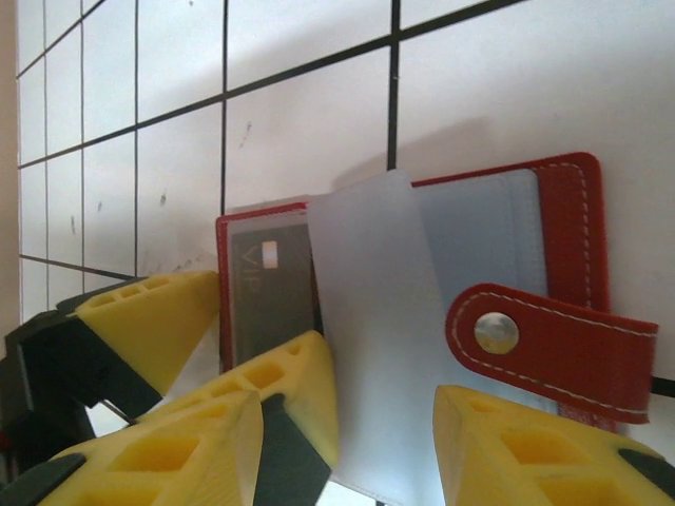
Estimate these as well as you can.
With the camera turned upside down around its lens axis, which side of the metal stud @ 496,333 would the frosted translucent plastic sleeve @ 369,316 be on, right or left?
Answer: right
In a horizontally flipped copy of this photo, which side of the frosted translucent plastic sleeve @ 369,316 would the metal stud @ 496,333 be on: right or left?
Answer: left
